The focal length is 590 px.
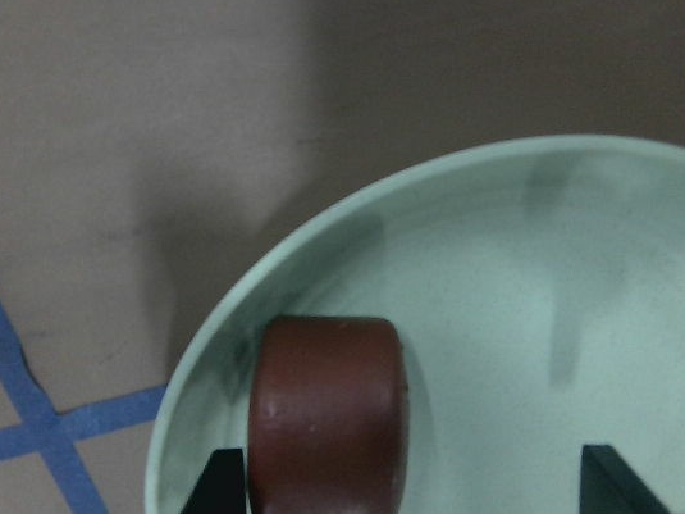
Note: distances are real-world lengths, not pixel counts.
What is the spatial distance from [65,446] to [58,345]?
33 mm

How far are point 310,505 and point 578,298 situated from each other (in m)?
0.089

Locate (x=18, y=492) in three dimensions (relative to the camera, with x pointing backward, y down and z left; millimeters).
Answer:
(-177, 69, 94)

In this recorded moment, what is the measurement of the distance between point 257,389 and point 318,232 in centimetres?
3.7

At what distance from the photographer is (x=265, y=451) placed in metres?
0.130

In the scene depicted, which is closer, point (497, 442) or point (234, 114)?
point (234, 114)

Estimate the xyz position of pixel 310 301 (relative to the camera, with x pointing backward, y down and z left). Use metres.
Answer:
(-0.152, 0.011, 0.008)

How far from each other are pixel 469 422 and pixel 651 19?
4.62 inches

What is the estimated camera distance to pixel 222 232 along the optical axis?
15.1cm

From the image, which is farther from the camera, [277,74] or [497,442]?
[497,442]

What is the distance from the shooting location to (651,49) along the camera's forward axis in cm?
14.2

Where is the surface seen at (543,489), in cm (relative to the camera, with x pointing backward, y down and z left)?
(-18.5, 7.3, -6.3)

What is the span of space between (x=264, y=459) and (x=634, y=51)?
0.427ft

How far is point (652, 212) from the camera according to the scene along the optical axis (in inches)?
5.76

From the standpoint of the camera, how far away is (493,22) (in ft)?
0.450

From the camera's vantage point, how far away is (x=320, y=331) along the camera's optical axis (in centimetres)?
14.0

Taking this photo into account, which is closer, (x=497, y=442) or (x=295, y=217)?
(x=295, y=217)

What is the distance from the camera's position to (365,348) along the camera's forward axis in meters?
0.137

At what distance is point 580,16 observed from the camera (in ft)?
0.453

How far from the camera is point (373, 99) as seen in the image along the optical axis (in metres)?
0.142
